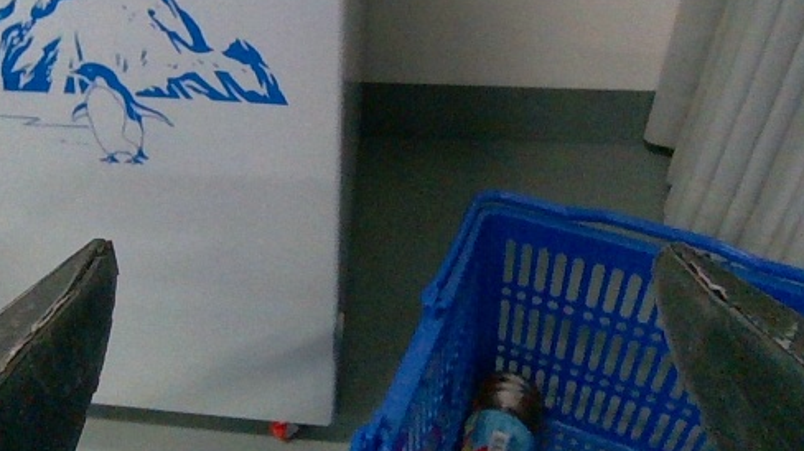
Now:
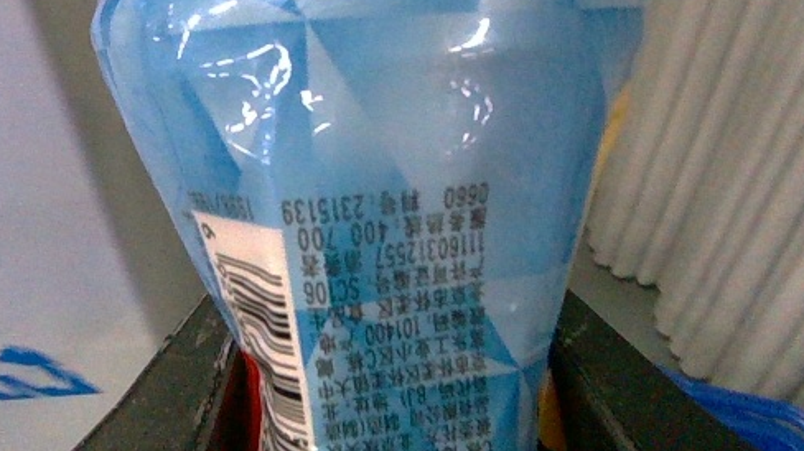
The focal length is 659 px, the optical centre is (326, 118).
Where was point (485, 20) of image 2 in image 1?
out of view
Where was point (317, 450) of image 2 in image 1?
out of view
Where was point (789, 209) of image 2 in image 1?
out of view
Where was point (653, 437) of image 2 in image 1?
on the gripper
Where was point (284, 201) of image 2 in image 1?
out of view
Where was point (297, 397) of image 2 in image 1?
out of view
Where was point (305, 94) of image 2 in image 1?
out of view
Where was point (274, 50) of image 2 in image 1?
out of view
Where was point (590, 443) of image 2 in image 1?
on the gripper
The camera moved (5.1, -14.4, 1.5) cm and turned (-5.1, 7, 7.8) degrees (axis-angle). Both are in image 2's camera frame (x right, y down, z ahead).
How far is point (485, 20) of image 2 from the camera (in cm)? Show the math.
In image 1: out of view, so can't triangulate
Depth: about 6.0 cm
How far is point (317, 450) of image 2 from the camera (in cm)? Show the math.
In image 1: out of view, so can't triangulate
Depth: about 6.6 cm
